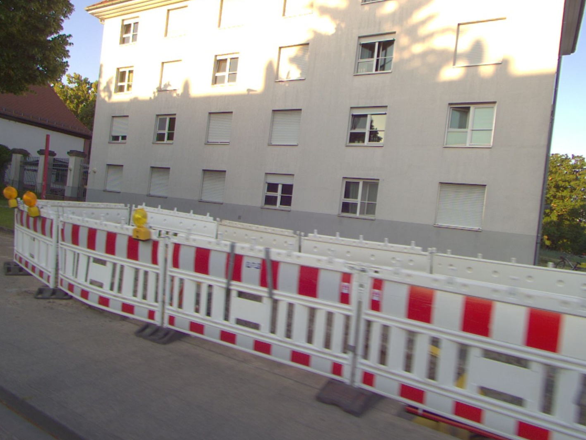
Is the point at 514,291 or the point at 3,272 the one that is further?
the point at 3,272

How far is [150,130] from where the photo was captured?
22.1m

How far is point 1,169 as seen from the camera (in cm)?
3062

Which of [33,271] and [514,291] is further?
[33,271]

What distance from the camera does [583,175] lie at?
5944 centimetres

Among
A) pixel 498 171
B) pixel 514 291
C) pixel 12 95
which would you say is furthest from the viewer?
pixel 498 171

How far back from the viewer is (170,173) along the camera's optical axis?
21.2m

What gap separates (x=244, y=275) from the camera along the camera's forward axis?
3.81m

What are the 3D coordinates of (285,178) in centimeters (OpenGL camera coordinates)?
(-30, 169, -1770)

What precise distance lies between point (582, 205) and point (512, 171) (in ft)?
189

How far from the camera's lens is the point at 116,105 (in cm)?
2374

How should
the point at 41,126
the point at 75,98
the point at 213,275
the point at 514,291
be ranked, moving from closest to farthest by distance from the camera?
the point at 213,275, the point at 514,291, the point at 41,126, the point at 75,98

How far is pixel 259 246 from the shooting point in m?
7.60

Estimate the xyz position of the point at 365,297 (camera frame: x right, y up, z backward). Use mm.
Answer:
(1157, -1208, -6532)

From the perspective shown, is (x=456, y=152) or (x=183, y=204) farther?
(x=183, y=204)

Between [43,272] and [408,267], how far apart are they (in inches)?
205

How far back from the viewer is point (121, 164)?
23192 mm

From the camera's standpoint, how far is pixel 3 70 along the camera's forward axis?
10.7 m

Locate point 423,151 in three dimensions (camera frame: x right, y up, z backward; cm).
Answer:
(470, 236, -1463)

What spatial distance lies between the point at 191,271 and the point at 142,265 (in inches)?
28.8

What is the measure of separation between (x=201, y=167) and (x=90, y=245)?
1539 centimetres

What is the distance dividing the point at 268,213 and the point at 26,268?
39.3 ft

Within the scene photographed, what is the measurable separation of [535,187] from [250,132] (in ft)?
37.9
